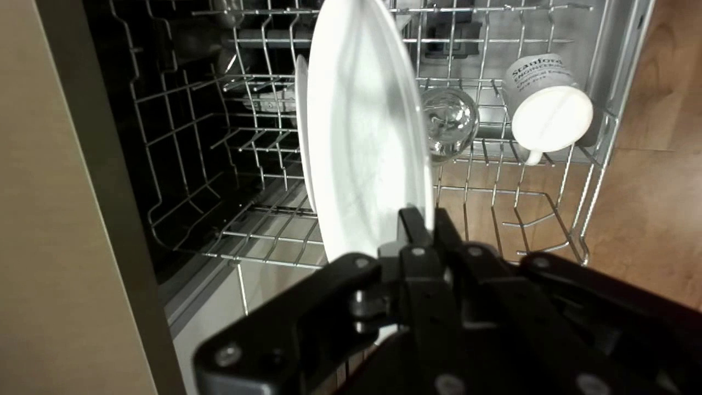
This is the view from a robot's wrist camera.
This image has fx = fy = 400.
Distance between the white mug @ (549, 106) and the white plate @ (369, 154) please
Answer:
About 32.1 cm.
